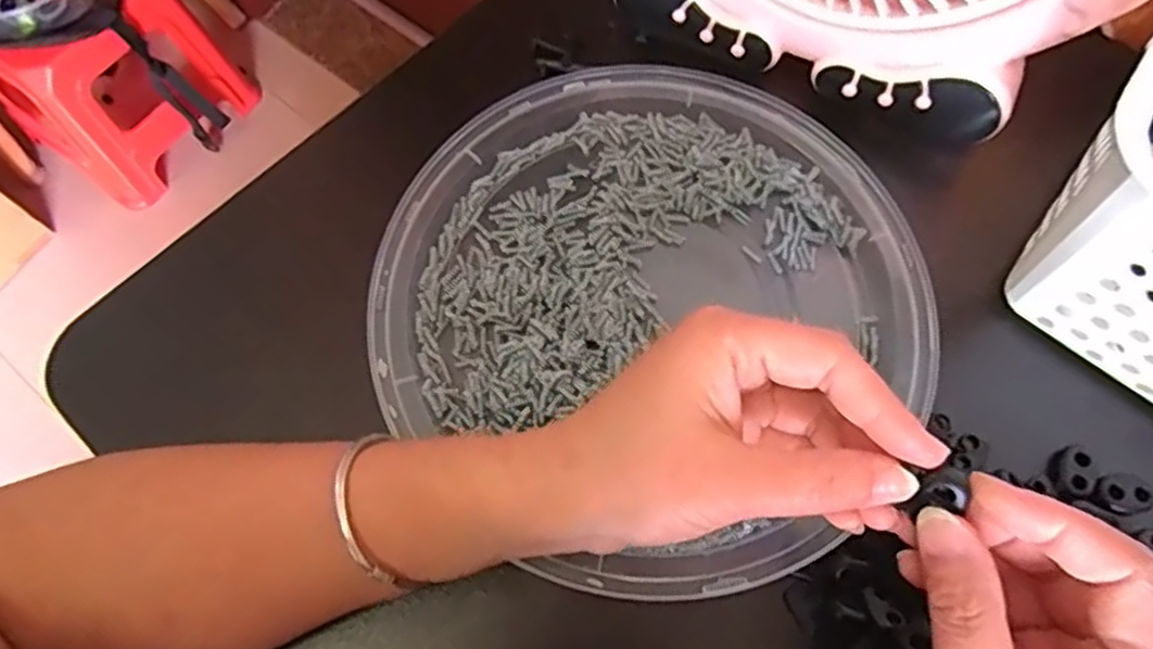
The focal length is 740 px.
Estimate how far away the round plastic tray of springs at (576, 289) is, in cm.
32.8
